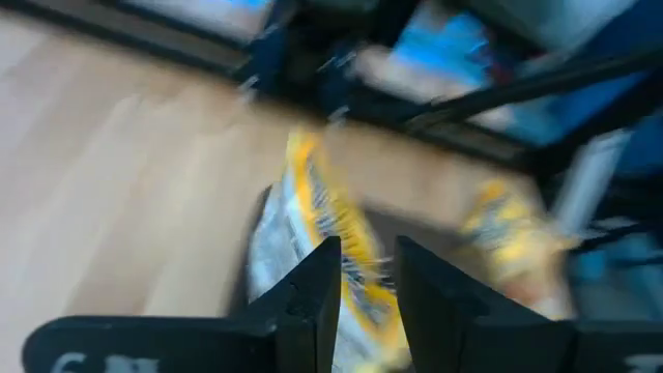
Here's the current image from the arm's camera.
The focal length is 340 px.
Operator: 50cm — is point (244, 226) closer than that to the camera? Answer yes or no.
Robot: yes
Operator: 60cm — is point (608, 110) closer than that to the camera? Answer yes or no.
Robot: yes
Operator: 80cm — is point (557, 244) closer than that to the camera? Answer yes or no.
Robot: yes
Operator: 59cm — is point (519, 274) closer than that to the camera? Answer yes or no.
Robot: yes
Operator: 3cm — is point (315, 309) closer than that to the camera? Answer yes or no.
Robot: no
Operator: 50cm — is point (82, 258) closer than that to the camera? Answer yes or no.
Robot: yes
